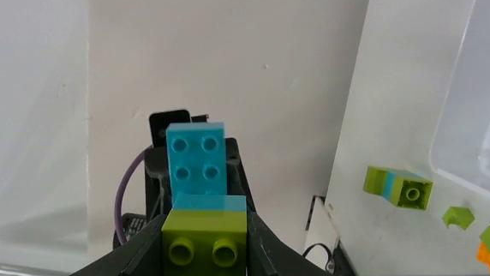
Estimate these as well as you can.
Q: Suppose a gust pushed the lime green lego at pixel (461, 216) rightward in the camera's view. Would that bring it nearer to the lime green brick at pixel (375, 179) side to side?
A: no
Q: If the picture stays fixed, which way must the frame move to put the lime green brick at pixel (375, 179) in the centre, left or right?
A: right
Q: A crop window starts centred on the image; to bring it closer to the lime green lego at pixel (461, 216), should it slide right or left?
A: right
